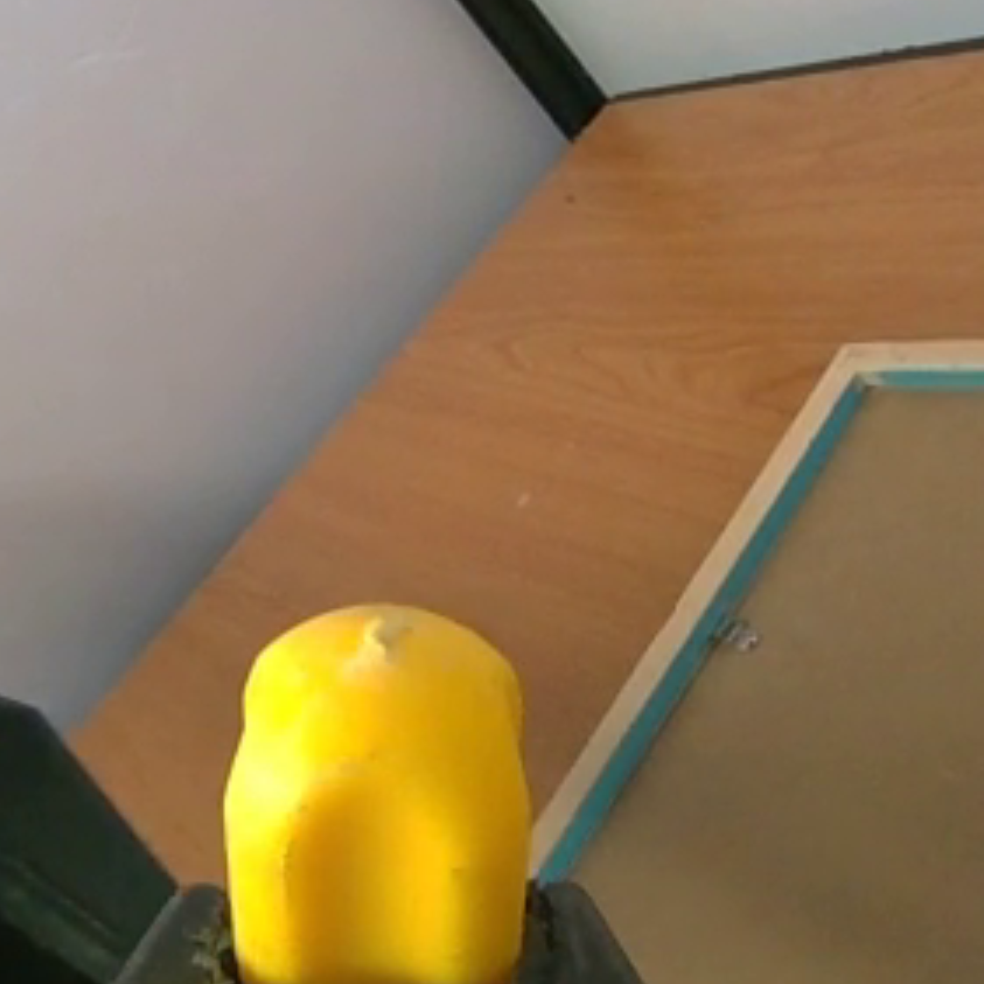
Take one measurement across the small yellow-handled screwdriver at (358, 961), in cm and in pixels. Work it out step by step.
Actual size ≈ 1.6 cm
Edge pixels: (239, 961), (513, 961)
Size in pixels = 513 − 239 = 274 px
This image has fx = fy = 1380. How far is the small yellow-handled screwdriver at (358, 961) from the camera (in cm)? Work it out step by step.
Distance from the camera = focal length × actual size / size in pixels = 1380 × 1.6 / 274 = 8.1 cm
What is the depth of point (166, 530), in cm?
87.1
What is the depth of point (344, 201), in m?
0.89
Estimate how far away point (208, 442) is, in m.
0.87
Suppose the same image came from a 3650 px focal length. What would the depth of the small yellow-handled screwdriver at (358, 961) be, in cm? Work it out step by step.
Distance from the camera = focal length × actual size / size in pixels = 3650 × 1.6 / 274 = 21.3 cm
